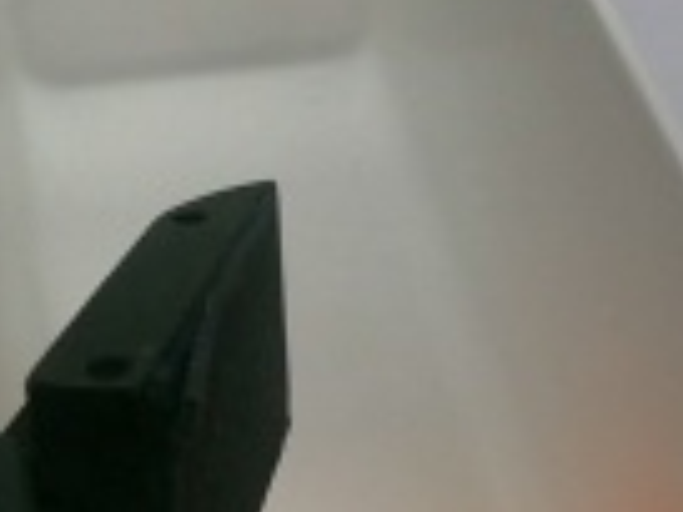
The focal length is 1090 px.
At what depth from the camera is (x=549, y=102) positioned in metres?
0.181

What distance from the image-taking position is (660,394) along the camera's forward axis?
158 mm

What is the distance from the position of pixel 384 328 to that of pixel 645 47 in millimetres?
123

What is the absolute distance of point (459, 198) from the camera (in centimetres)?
23.2

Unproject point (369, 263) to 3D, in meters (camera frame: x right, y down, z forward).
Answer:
(0.007, 0.002, 0.243)

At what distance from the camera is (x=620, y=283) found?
16.5 centimetres

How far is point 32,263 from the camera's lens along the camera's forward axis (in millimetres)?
238

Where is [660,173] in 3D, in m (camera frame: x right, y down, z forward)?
(0.044, -0.012, 0.147)

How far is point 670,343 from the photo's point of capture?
5.98 inches

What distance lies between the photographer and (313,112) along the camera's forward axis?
0.269 metres

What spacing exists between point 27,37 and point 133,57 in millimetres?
24

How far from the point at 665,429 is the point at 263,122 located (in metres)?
0.140

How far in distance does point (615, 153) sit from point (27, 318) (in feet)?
0.416

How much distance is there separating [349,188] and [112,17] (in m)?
0.067

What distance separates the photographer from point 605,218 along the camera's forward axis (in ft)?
0.546

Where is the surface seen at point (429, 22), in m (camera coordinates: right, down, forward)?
(0.020, -0.051, 0.237)

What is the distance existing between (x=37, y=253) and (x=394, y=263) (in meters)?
0.076

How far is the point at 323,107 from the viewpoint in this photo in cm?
27.0
